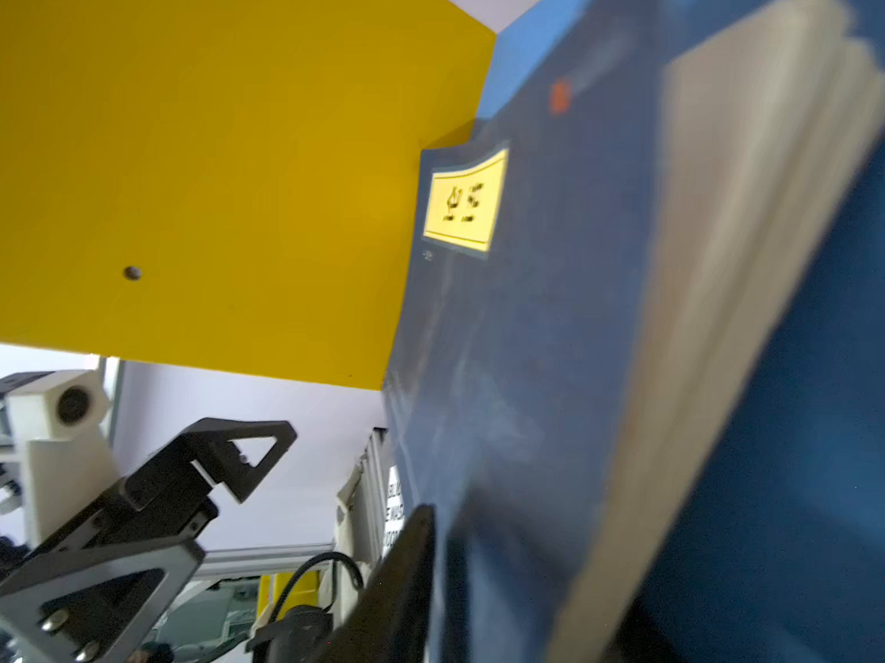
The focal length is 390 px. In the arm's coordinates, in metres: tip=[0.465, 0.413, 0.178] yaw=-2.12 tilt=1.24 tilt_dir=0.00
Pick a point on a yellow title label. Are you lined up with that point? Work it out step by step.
Yellow title label: pixel (466, 192)
Going straight down, the gripper lands at: (491, 527)
Error right in the picture ~ -0.012 m
Error up in the picture ~ 0.108 m
Picture right, in the arm's axes = (cos(yaw), sin(yaw)) = (cos(-2.12), sin(-2.12)) = (-0.522, -0.853)
Picture up, in the arm's axes = (-sin(yaw), cos(yaw)) = (0.853, -0.522)
Move = error right * picture right + error up * picture up = -0.012 * (-0.522, -0.853) + 0.108 * (0.853, -0.522) = (0.098, -0.046) m
Target = tip + move = (0.465, 0.413) + (0.098, -0.046) = (0.563, 0.367) m
Length of the move = sqrt(0.098**2 + (-0.046)**2) = 0.108 m
Lined up (within 0.02 m)? 0.108 >= 0.02, so no
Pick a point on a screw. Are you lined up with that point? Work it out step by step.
Screw: pixel (60, 616)
Going straight down, the gripper lands at: (491, 527)
Error right in the picture ~ -0.212 m
Error up in the picture ~ -0.035 m
Picture right, in the arm's axes = (cos(yaw), sin(yaw)) = (cos(-2.12), sin(-2.12)) = (-0.522, -0.853)
Picture up, in the arm's axes = (-sin(yaw), cos(yaw)) = (0.853, -0.522)
Move = error right * picture right + error up * picture up = -0.212 * (-0.522, -0.853) + (-0.035) * (0.853, -0.522) = (0.081, 0.199) m
Target = tip + move = (0.465, 0.413) + (0.081, 0.199) = (0.546, 0.612) m
Length of the move = sqrt(0.081**2 + 0.199**2) = 0.215 m
Lined up (within 0.02 m)? 0.215 >= 0.02, so no
